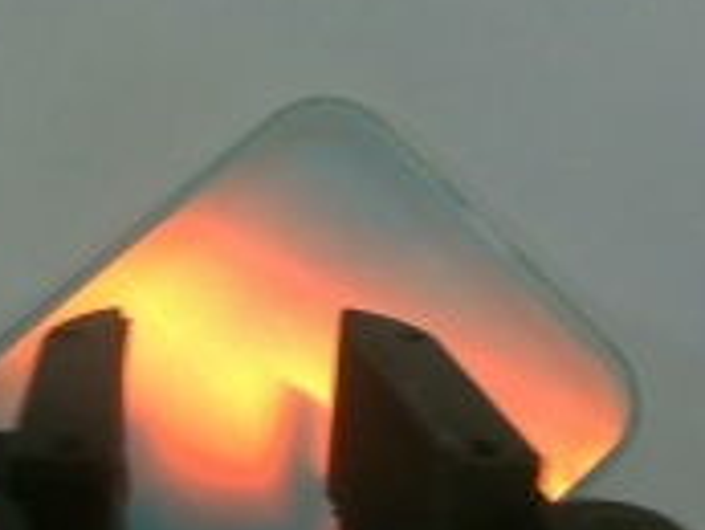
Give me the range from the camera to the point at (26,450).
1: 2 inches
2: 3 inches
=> 2
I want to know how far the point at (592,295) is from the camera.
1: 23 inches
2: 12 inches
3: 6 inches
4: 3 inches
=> 3
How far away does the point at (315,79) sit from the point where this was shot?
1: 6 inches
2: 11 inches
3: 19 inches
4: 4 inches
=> 1
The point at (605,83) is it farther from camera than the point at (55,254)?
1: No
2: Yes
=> 2
